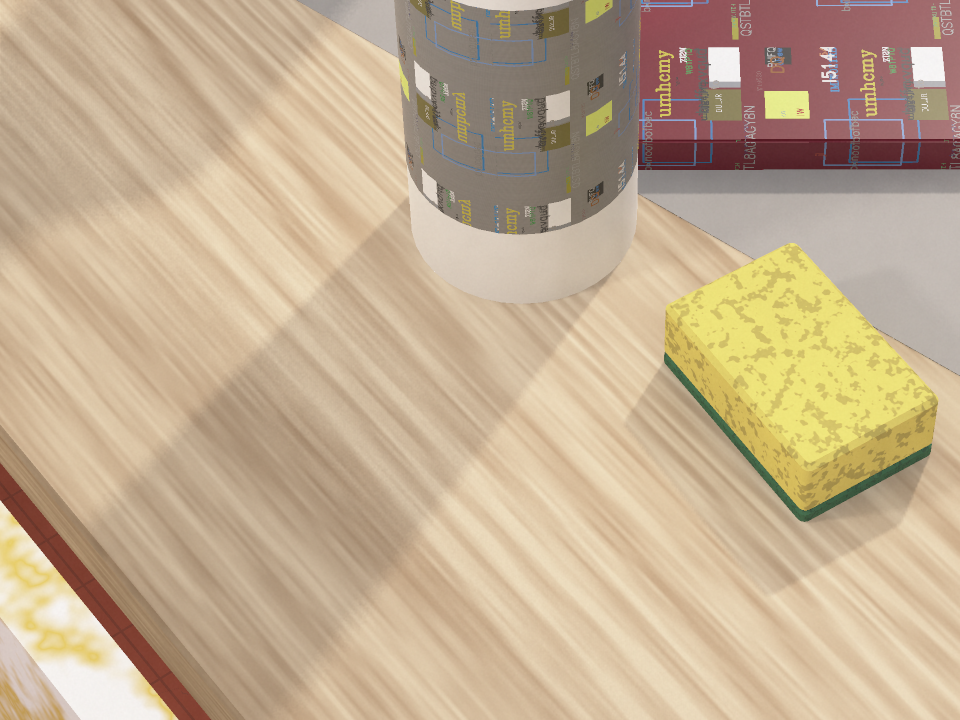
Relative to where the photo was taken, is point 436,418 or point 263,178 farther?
point 263,178

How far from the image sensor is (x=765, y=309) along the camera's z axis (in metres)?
1.060

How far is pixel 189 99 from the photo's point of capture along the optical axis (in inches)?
46.50

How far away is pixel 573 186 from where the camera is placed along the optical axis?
1.063 metres

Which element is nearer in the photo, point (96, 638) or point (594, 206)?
point (96, 638)

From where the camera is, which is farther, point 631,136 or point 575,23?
point 631,136

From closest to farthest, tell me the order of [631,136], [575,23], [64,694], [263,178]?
1. [64,694]
2. [575,23]
3. [631,136]
4. [263,178]

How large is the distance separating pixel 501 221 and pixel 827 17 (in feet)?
0.619

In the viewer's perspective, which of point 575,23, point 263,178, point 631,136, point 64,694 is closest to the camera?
point 64,694

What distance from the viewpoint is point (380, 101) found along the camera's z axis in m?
1.177

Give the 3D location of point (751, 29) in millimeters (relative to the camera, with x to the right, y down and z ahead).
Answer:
(109, -133, 1172)

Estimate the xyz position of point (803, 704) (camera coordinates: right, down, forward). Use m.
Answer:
(0.110, 0.117, 0.994)

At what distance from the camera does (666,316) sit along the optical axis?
106.6cm

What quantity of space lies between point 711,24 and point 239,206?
20.4 cm

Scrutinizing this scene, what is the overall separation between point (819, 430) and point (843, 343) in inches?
1.60

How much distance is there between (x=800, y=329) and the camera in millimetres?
1054

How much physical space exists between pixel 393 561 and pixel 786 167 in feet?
0.779

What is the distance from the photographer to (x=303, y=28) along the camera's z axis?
1204mm

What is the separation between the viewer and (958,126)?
3.726 feet

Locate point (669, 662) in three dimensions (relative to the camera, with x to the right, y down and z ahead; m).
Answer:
(0.065, 0.104, 1.006)

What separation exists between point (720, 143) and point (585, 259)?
80 millimetres

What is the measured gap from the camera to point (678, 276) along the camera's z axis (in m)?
1.115

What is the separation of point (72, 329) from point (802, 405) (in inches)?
11.04
